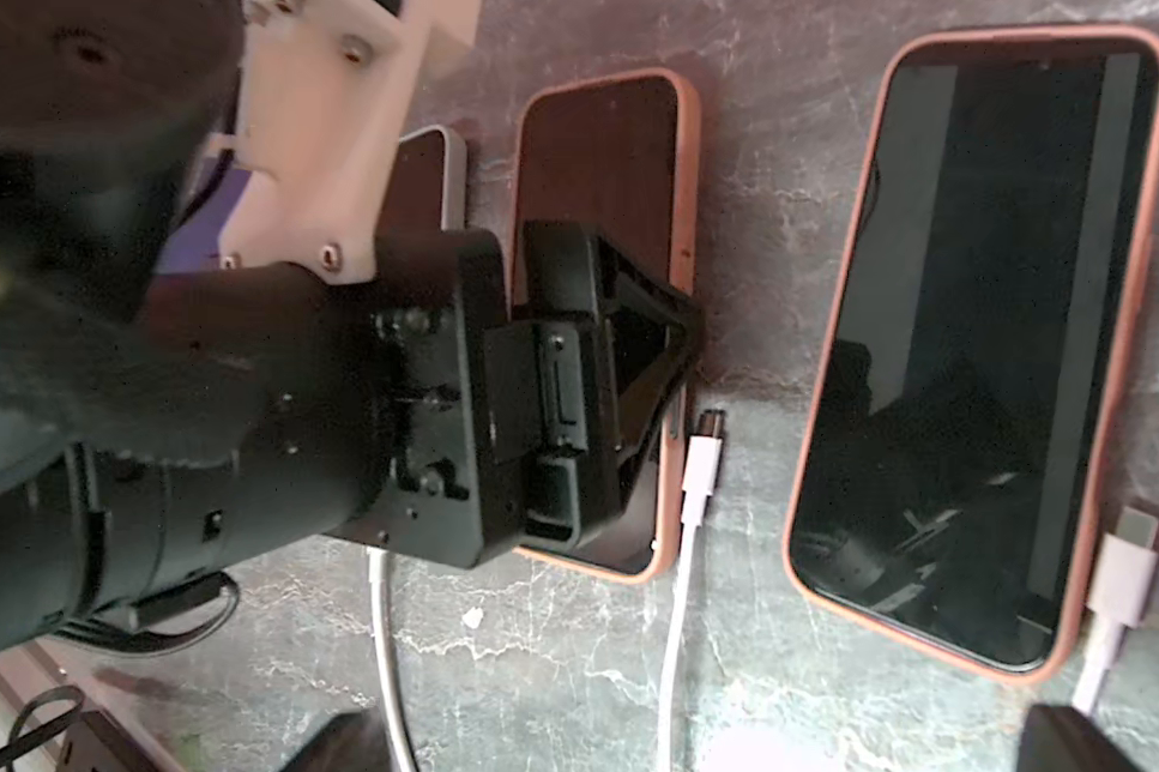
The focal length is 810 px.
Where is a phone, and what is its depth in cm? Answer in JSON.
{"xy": [941, 516], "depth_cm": 20.1}
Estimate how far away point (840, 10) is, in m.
0.262
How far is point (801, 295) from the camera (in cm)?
24.6
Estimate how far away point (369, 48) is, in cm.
19.2
